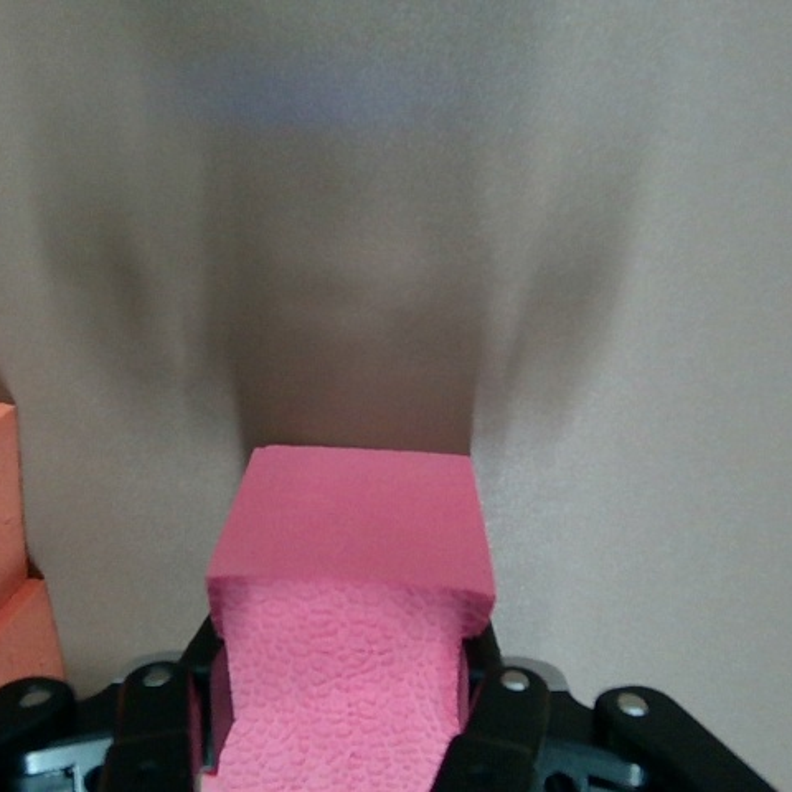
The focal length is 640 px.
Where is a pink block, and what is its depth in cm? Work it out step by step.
Position in the image: (352, 581)
Opposite edges: (215, 619), (485, 621)
Span in pixels = √((485 - 215)² + (621 - 619)²) = 270 px
Real span ≈ 5.4 cm
Distance = focal length · real span / span in pixels = 640 · 5.4 / 270 = 12.8 cm
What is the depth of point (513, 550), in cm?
18.7
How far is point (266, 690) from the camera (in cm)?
13.1
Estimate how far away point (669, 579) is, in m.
0.188
